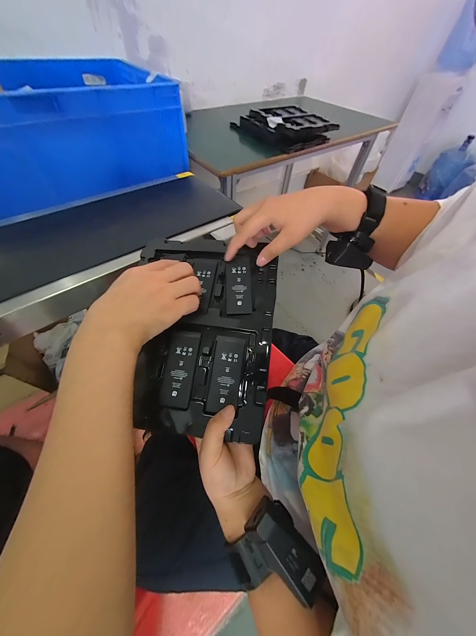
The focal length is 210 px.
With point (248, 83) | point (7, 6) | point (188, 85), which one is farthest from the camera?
point (248, 83)

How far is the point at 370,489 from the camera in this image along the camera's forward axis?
13.3 centimetres

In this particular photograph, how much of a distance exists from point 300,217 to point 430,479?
26.0 cm

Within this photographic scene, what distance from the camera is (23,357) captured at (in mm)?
638

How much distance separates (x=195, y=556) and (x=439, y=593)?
0.344m

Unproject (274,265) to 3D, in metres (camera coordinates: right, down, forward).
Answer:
(0.055, -0.079, 0.308)

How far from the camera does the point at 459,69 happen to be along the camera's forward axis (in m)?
1.557

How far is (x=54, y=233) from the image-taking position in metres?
0.425

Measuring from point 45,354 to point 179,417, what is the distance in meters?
0.747

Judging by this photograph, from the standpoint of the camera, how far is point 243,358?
265mm

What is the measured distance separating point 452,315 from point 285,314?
3.423 feet

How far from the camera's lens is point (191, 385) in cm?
25.5

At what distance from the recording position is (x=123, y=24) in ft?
2.197

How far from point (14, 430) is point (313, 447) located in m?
1.249

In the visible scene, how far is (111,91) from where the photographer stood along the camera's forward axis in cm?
45.7

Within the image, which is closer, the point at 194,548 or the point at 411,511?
the point at 411,511

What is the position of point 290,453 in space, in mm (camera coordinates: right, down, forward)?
(71, 185, 282)

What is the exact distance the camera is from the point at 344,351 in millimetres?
238

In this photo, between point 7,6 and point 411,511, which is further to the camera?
point 7,6

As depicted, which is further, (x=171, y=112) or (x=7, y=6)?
(x=7, y=6)

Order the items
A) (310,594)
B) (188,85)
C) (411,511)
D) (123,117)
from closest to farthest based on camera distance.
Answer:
(411,511) < (310,594) < (123,117) < (188,85)

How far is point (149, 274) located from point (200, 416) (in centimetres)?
17.8

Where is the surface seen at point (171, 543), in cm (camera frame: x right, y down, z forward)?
(-10.1, 34.4, 31.6)
